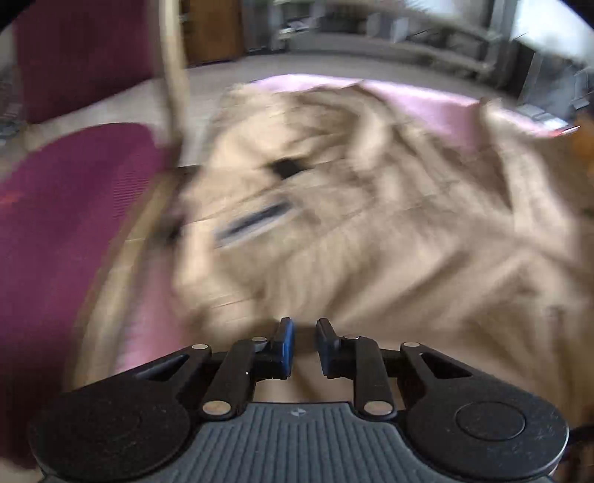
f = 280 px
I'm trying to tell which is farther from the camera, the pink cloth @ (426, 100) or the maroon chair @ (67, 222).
the pink cloth
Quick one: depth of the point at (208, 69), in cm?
159.7cm
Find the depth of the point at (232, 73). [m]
1.475m
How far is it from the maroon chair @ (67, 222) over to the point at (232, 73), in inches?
71.0in
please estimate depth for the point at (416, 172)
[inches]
9.1in
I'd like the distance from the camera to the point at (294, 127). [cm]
28.1cm
